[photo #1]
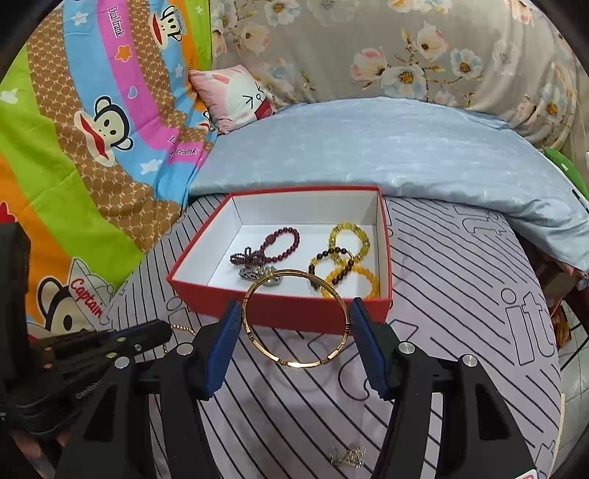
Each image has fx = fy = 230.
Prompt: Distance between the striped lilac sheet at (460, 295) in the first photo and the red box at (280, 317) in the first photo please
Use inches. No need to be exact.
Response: 8 inches

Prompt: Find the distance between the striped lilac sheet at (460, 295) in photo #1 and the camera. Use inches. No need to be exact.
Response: 8 inches

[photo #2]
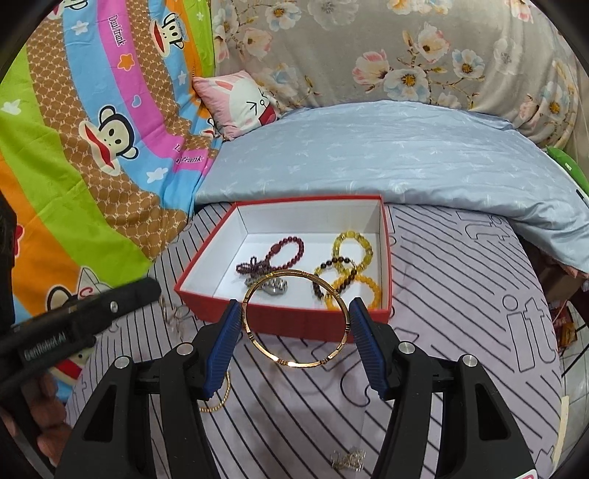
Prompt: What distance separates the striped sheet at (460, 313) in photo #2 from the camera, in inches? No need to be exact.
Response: 8 inches

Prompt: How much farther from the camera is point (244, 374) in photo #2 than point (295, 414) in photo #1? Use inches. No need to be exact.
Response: 2 inches

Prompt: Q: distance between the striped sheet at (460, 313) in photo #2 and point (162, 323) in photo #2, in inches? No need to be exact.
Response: 15 inches

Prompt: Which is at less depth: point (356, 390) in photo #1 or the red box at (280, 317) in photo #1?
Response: point (356, 390) in photo #1

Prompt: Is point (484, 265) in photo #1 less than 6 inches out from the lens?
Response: no

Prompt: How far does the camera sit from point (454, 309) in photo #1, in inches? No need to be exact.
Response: 8 inches

